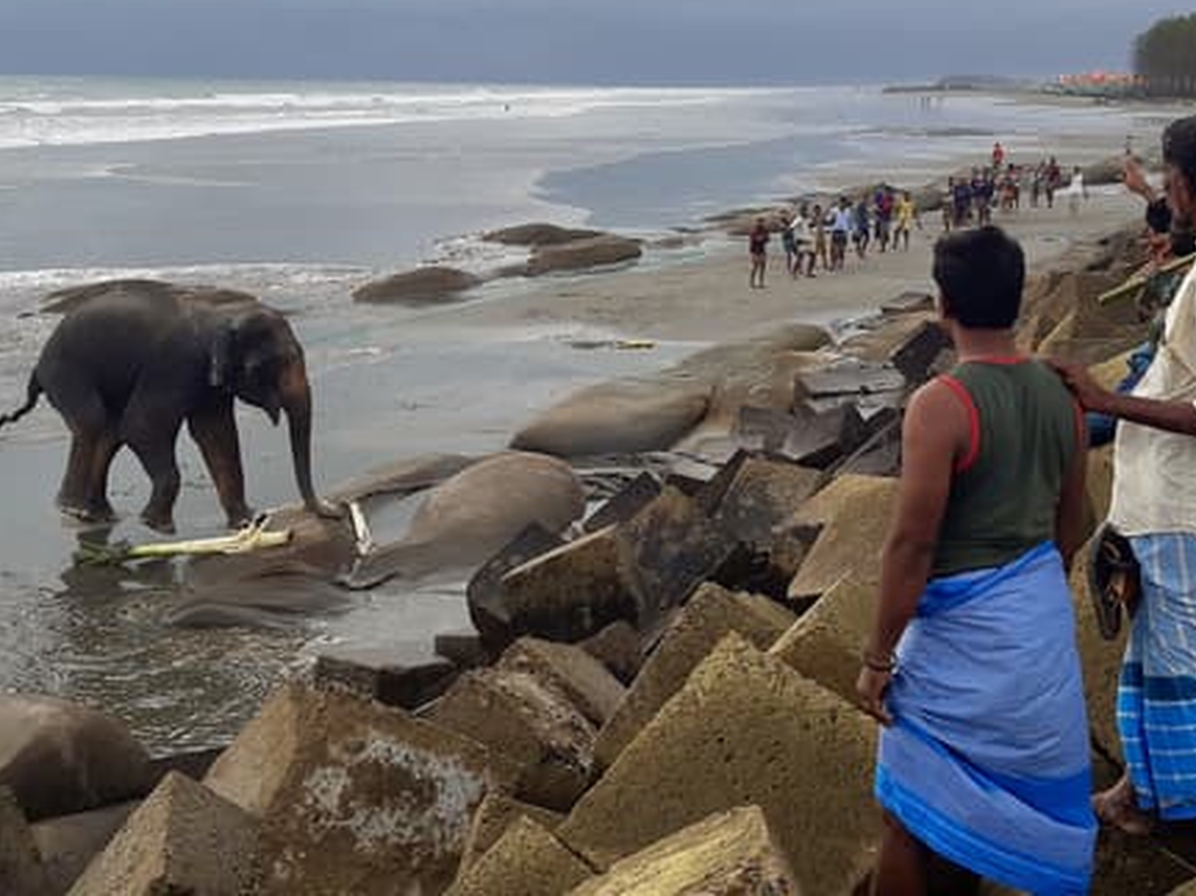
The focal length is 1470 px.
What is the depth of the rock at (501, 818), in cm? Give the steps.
Edge pixels: (458, 866), (561, 816)
True size ≈ 28.8 cm
Size in pixels = √((561 − 458)² + (866 − 816)²) = 114 px
Depth = focal length × true size / size in pixels = 1470 × 28.8 / 114 = 371.4 cm
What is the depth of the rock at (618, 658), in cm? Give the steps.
Edge pixels: (579, 642), (629, 685)
True size ≈ 25.1 cm
Size in pixels = √((629 − 579)² + (685 − 642)²) = 66 px
Depth = focal length × true size / size in pixels = 1470 × 25.1 / 66 = 559.0 cm
